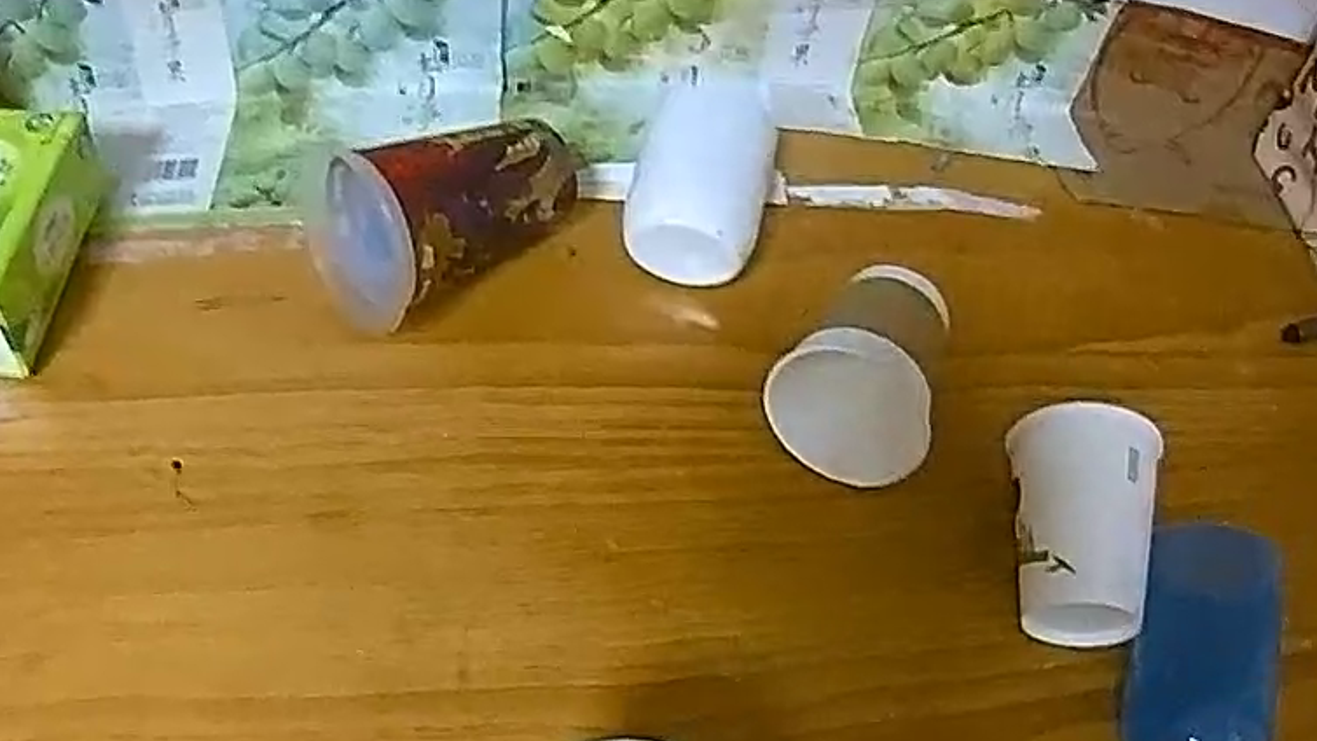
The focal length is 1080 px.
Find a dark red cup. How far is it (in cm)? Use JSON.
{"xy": [444, 217], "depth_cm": 45.0}
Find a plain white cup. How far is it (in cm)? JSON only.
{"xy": [701, 182], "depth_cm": 48.4}
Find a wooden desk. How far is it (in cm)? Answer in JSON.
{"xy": [400, 567], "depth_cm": 42.7}
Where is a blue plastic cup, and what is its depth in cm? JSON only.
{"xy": [1204, 657], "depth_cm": 36.7}
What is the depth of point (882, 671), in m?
0.413
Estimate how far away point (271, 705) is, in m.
0.392
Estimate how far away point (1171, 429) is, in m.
0.491
